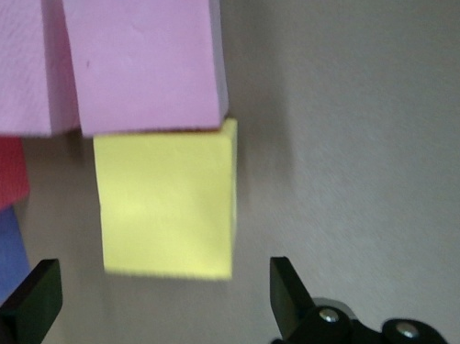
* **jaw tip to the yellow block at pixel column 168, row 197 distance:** 3.7 cm
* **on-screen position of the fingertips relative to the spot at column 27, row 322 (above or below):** above
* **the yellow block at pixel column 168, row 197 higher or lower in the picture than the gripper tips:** higher
